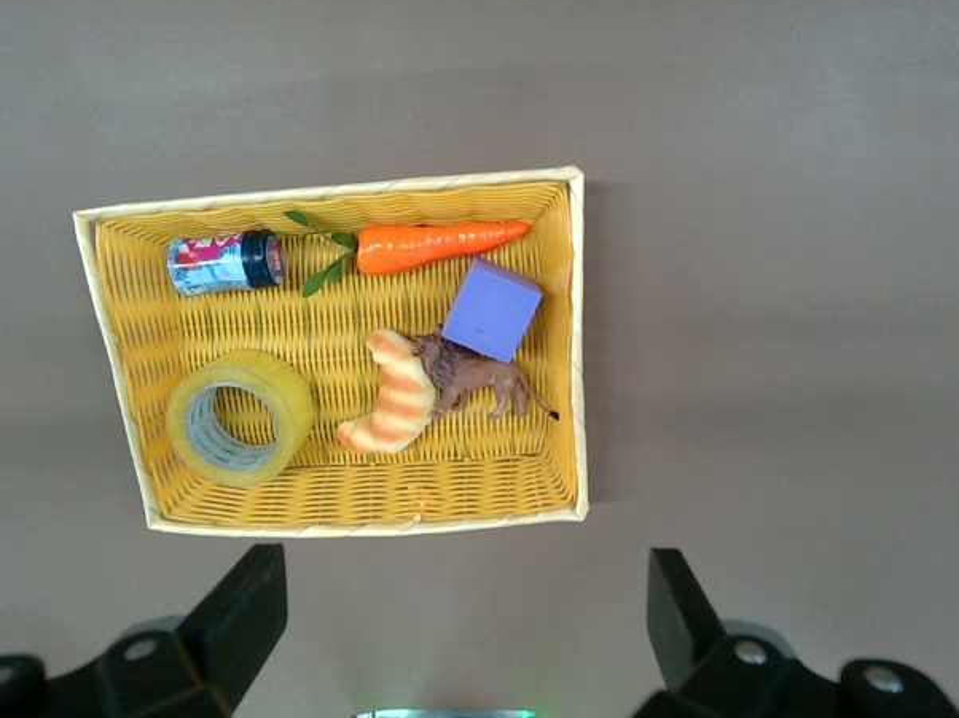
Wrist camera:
Q: To get the small jar @ (242, 260) out of the picture by the shortest sideways route, do I slide it right or left?
(a) left
(b) right
A: a
Q: Which side should I shove the small jar @ (242, 260) from, left or right, so it slides out of the frame across the closer side edge?
(a) left
(b) right
A: b
